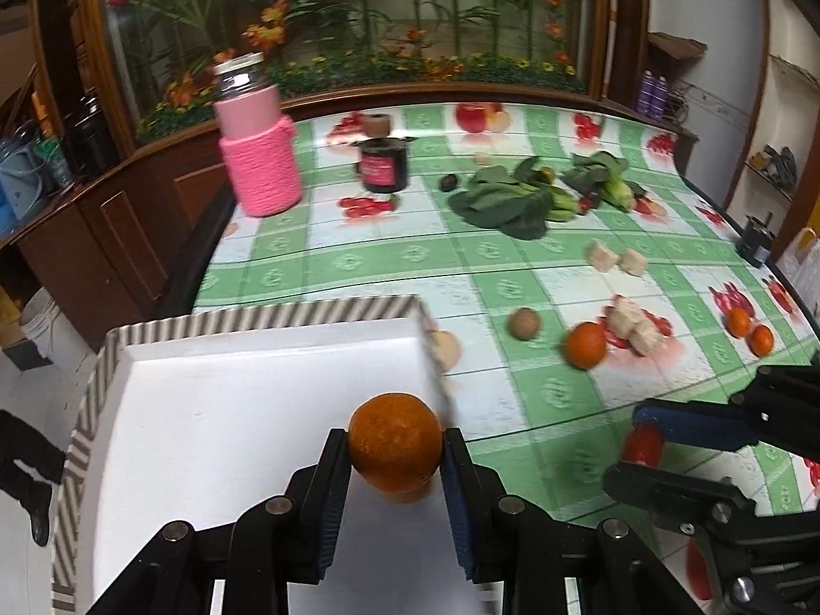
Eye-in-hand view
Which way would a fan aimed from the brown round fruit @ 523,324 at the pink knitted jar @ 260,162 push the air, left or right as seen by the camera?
Left
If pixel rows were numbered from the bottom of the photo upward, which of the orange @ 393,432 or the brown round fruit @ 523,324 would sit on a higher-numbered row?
The brown round fruit
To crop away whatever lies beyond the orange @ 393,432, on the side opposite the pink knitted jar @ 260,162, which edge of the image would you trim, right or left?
Right
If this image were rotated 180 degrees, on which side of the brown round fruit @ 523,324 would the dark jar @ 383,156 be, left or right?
Right
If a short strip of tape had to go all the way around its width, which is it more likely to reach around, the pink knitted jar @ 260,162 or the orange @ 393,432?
The orange
